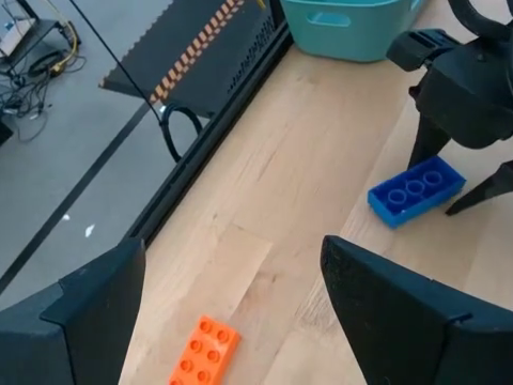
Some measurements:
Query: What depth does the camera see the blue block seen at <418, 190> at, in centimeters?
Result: Approximately 27.9 centimeters
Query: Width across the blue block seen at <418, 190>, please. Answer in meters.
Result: Approximately 0.036 meters
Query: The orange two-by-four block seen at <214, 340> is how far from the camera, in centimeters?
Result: Approximately 26.6 centimeters
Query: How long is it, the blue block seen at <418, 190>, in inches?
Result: Approximately 2.7 inches
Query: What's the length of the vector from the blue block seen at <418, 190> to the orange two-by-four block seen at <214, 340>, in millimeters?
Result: Approximately 203 millimeters
